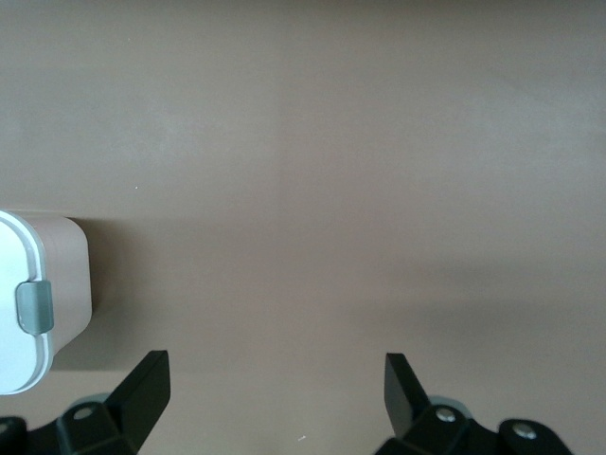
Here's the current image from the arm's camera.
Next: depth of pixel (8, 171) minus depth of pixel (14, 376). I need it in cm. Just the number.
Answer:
11.5
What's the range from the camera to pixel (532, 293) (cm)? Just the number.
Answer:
57.9
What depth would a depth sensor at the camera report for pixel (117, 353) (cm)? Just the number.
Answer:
60.7
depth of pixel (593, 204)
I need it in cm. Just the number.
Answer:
55.8
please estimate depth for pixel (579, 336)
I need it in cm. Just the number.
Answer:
58.7
